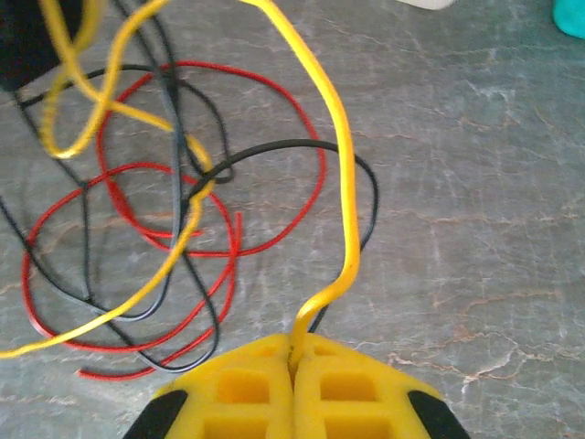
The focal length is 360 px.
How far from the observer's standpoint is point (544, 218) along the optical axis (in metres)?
0.23

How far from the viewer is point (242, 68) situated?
24.1 cm

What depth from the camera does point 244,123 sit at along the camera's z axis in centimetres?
23.5

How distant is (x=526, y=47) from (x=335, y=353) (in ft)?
0.91

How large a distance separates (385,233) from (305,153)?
73 millimetres

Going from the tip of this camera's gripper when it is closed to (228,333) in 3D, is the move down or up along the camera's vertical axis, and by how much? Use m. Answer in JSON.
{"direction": "down", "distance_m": 0.035}

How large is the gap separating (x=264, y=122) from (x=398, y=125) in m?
0.09

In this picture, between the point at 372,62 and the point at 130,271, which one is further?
the point at 372,62

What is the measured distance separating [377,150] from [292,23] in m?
0.11

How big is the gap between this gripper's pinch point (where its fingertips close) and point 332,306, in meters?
0.13

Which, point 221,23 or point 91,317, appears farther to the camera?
point 221,23

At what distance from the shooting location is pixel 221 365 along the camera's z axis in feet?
0.24

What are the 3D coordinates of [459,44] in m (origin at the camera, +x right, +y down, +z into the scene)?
(0.115, -0.121, 0.250)

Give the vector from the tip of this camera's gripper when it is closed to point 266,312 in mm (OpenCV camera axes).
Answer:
(-19, 23, 125)

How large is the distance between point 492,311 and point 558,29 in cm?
20.6

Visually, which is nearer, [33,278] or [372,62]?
[33,278]

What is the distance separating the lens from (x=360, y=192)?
0.760 ft

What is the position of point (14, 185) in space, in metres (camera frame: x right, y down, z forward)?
(-0.178, -0.020, 0.224)

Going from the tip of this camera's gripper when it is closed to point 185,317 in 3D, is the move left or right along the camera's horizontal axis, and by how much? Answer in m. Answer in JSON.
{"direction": "left", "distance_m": 0.068}

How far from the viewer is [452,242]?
9.02 inches

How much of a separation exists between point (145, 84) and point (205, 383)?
8.82 inches

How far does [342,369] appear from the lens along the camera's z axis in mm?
71

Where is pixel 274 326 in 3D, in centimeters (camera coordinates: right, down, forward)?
(-1.3, 6.7, 21.8)

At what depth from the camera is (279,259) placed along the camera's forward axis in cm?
22.3

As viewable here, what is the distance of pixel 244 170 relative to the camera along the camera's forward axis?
23.1 centimetres
